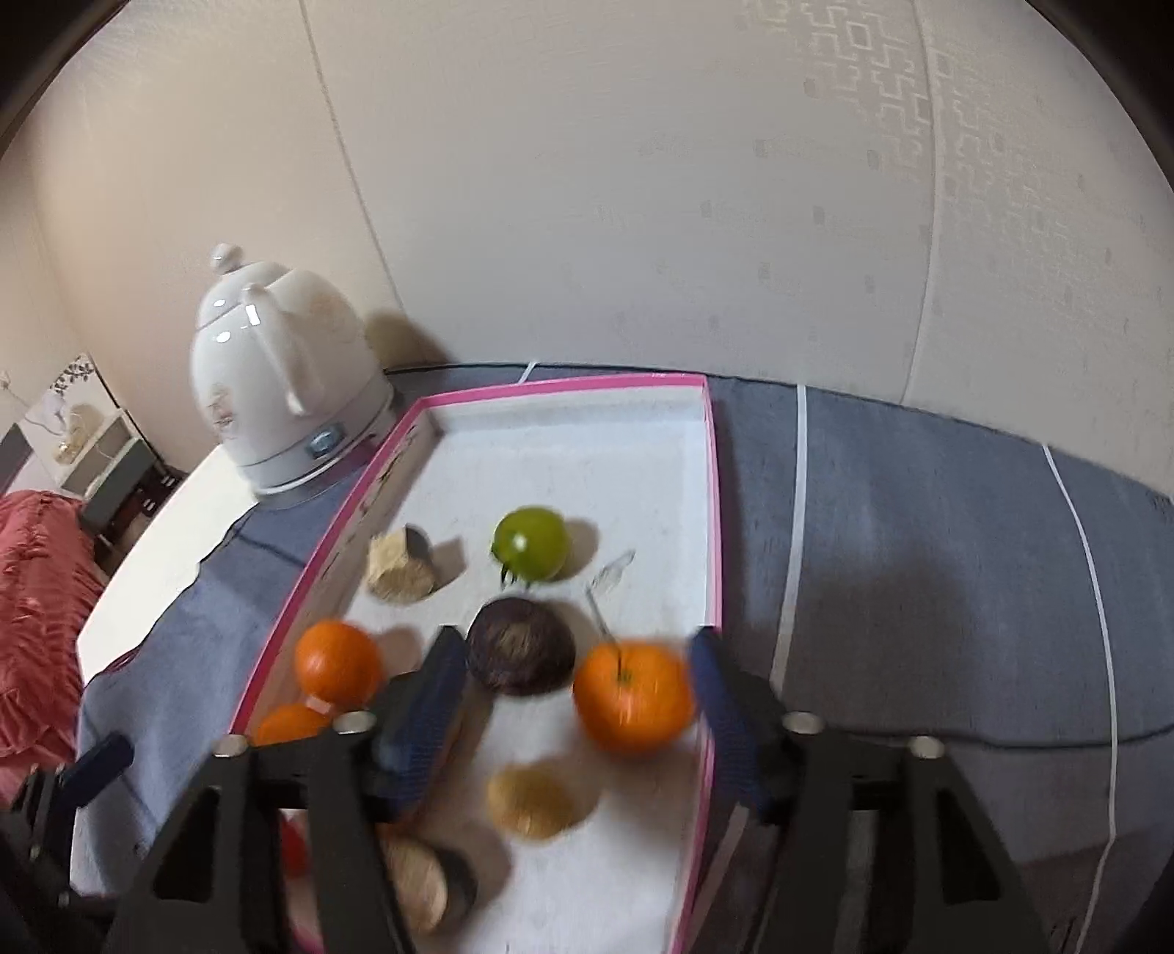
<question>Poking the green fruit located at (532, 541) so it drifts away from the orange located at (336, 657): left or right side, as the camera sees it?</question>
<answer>left</answer>
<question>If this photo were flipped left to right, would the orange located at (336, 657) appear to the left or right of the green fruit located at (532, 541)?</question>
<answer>right</answer>
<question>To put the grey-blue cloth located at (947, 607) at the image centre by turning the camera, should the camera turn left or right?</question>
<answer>right</answer>
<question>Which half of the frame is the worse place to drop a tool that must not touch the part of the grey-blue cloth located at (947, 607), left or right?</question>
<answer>right</answer>
